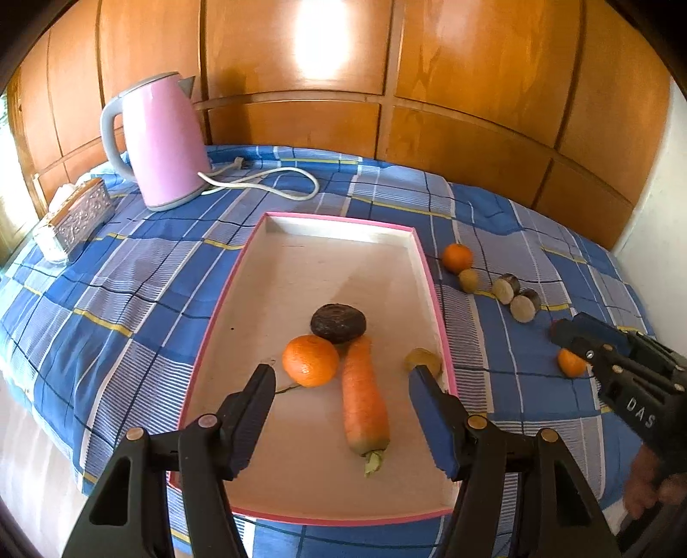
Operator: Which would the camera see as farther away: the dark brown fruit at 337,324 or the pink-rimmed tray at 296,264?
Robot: The pink-rimmed tray.
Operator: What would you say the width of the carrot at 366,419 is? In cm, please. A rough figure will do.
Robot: It's about 3 centimeters across.
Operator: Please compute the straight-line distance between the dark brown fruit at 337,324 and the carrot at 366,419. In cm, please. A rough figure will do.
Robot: Looks like 8 centimeters.
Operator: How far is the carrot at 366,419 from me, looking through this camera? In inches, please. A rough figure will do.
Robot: Somewhere near 6 inches.
